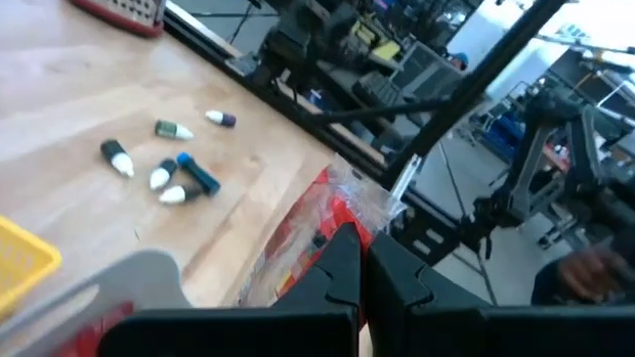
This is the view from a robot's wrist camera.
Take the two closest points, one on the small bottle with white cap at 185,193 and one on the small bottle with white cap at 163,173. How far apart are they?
1 centimeter
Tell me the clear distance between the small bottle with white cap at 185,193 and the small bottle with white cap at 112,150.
4 centimeters
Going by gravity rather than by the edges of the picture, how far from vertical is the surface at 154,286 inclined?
18°
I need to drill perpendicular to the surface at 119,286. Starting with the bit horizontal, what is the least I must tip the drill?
17°
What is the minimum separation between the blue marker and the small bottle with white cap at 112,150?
6 centimeters
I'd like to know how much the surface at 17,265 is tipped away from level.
59°
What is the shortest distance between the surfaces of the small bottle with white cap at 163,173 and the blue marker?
1 centimeter
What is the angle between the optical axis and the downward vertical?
61°
